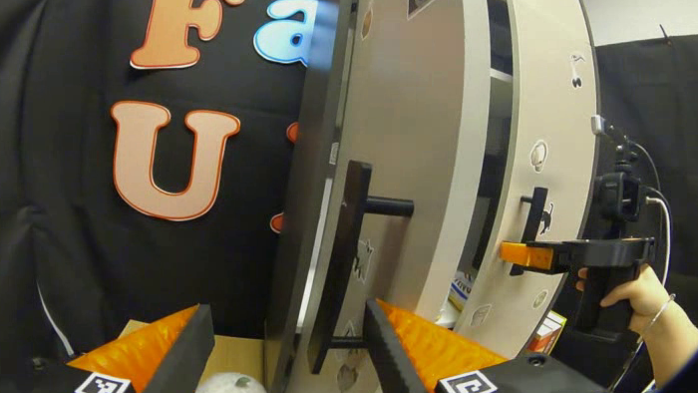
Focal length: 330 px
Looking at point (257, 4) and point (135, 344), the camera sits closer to point (135, 344).
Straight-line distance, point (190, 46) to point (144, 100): 19.2 centimeters.
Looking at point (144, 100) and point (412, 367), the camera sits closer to point (412, 367).
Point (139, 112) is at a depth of 61.1 centimeters.
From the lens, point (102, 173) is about 62.1 centimeters away.
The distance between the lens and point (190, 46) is 62.0 centimeters.
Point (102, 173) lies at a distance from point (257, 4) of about 64.1 centimeters.
